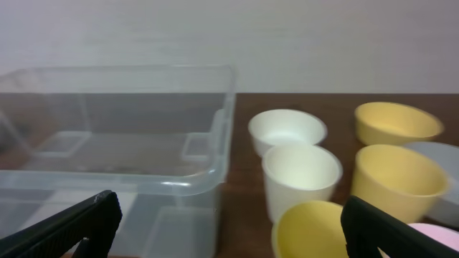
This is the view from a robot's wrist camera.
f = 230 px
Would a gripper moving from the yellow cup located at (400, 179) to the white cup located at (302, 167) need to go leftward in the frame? Yes.
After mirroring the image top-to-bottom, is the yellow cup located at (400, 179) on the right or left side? Right.
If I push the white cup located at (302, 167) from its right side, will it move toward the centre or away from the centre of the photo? Toward the centre.
